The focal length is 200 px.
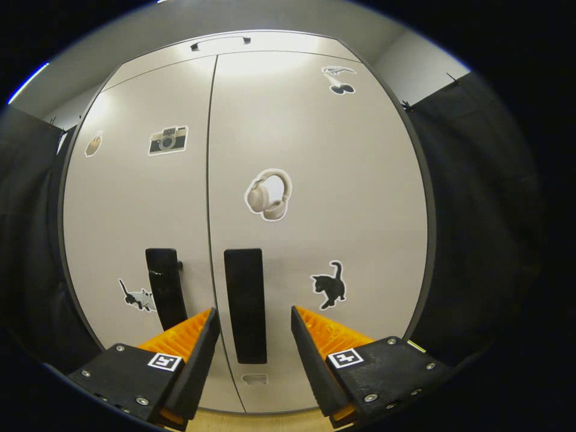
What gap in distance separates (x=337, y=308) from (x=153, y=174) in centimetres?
26.7

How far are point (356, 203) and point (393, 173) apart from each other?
0.072m

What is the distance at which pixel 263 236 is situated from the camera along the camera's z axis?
0.599 ft

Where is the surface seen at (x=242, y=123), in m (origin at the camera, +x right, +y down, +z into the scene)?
(-0.046, -0.118, 0.189)

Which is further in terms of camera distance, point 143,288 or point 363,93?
point 363,93

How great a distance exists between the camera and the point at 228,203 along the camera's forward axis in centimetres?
18.0

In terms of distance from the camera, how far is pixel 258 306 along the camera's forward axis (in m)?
0.149

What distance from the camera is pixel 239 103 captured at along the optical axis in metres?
0.191

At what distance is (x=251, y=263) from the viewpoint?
0.150 m

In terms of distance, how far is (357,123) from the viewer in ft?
0.681

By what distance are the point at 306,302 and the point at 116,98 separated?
477 mm

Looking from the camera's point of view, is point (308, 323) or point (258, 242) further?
point (258, 242)

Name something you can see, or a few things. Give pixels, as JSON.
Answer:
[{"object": "shoe cabinet", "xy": [226, 45]}]

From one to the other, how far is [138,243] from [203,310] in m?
0.111

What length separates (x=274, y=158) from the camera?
0.623 ft

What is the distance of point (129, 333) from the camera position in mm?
145

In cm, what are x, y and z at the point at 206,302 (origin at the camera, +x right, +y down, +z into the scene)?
(-8.1, 10.4, 17.0)
